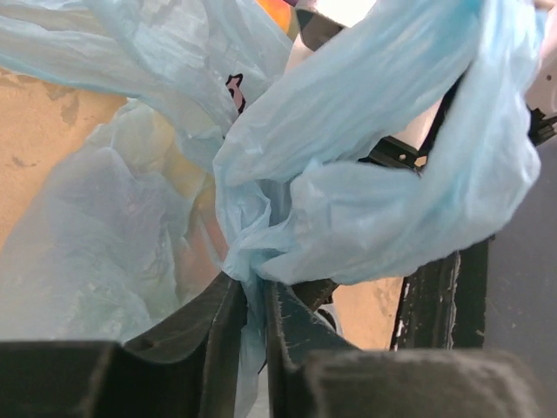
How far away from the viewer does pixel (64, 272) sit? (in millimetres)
264 millimeters
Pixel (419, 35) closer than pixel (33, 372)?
No
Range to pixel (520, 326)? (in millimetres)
455 millimeters
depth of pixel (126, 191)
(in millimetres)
302 millimeters
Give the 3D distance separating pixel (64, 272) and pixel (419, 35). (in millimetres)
270 millimeters
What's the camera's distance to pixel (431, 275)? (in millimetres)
433 millimeters
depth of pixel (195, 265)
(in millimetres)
304 millimeters
